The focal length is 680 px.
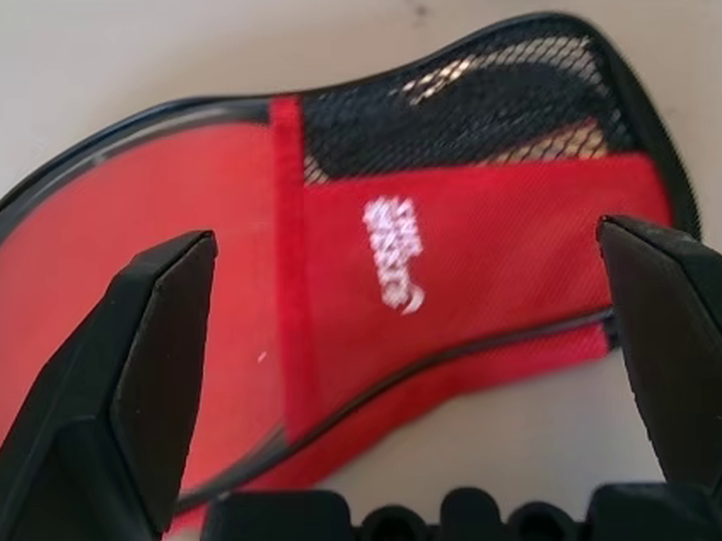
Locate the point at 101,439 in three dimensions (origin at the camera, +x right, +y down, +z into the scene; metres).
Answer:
(-0.030, 0.020, 0.080)

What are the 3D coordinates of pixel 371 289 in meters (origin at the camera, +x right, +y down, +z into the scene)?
(0.003, 0.006, 0.207)

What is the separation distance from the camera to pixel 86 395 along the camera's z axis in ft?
0.27

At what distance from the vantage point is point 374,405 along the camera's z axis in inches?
7.62

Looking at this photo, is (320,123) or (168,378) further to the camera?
(320,123)

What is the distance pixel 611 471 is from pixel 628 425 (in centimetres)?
1.3

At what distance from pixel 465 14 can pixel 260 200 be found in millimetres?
123

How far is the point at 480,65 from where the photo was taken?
23.9 cm

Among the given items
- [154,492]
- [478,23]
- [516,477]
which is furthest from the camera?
[478,23]

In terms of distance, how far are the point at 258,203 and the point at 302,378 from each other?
0.233ft

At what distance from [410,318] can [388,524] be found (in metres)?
0.13

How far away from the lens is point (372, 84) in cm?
25.1

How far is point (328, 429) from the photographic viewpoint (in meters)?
0.19

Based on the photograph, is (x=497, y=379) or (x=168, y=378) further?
(x=497, y=379)

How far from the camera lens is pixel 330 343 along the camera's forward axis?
204 mm

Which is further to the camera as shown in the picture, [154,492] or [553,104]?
[553,104]

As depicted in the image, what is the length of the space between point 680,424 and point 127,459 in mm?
73

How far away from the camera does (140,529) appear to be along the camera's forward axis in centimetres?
9.1

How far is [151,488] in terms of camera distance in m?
0.09

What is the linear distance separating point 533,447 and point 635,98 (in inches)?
4.47

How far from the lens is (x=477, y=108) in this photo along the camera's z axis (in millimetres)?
230

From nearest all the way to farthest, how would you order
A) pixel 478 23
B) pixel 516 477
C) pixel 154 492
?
pixel 154 492 → pixel 516 477 → pixel 478 23

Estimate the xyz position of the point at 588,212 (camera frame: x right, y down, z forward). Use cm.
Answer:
(6.6, -1.7, 19.6)
